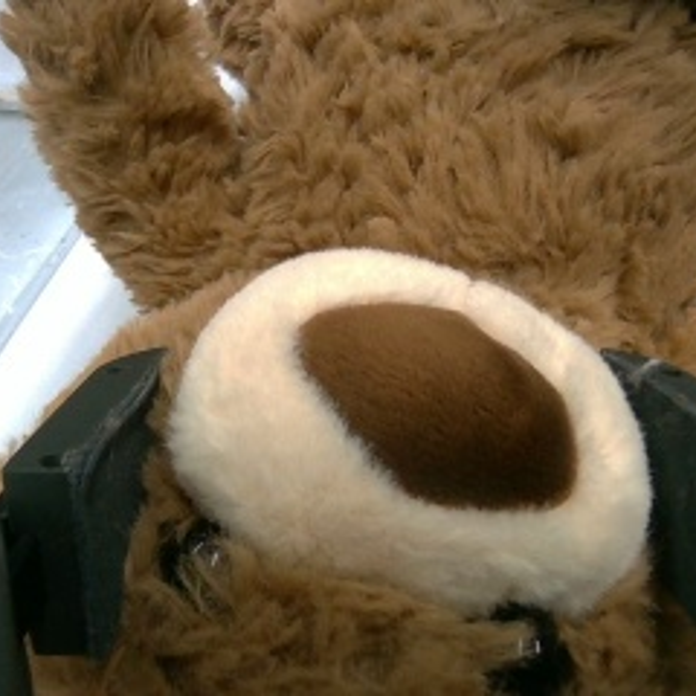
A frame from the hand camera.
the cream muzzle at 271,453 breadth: 6.1 cm
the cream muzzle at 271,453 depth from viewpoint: 7.8 cm
